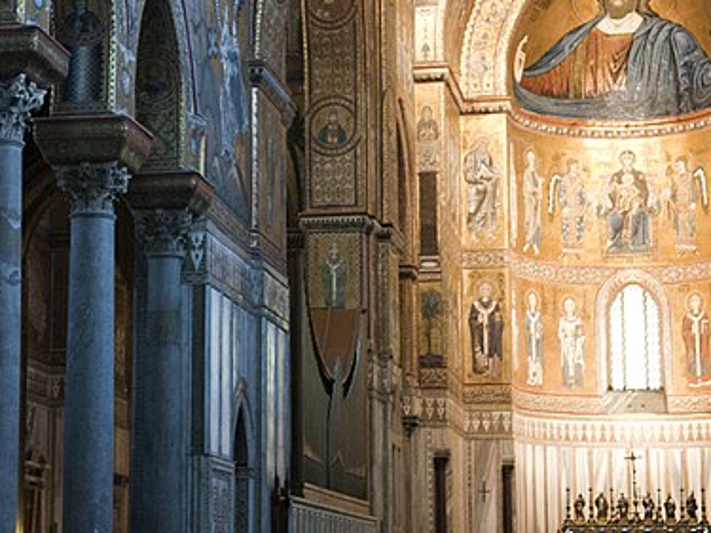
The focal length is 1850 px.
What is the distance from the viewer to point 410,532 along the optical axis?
40669 millimetres

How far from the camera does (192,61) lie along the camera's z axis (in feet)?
75.0

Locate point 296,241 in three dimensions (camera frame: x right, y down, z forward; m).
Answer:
(-1.10, -0.46, 34.70)

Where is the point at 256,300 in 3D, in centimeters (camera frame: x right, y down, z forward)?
(-141, 49, 2661)

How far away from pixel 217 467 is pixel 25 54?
8744mm

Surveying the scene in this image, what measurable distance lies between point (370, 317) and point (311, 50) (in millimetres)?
5105

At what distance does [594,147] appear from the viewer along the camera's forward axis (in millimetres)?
47057

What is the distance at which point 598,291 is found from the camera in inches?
1833

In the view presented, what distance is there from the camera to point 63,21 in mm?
19571

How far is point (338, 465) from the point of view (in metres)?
32.3

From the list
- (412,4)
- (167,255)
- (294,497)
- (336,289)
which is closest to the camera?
(167,255)

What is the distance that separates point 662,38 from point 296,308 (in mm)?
17029

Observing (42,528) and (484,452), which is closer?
(42,528)

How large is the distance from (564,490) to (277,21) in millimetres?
20208

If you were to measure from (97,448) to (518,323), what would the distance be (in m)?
26.7

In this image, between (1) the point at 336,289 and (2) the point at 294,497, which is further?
(1) the point at 336,289

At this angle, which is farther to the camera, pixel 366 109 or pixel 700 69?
pixel 700 69

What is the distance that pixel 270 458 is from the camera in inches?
1050

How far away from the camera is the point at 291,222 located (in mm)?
34895

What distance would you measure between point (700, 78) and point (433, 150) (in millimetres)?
8662

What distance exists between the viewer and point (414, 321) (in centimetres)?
4143

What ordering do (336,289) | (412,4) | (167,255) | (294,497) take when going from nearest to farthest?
1. (167,255)
2. (294,497)
3. (336,289)
4. (412,4)

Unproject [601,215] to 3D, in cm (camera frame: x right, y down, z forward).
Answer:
(612, -128, 4665)
